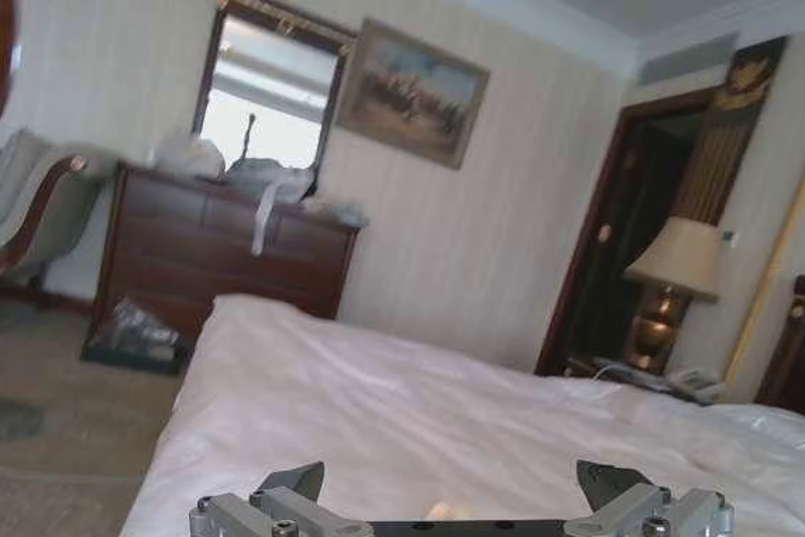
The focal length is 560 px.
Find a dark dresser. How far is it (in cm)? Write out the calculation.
Position in the image: (176, 252)
Edges: (105, 251), (341, 293)
Size in pixels = √((341 − 105)² + (293 − 251)²) = 240 px
Actual size ≈ 114.9 cm
Depth = focal length × actual size / size in pixels = 560 × 114.9 / 240 = 268.1 cm
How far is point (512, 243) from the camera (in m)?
3.744
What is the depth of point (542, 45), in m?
3.452
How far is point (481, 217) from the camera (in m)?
3.638
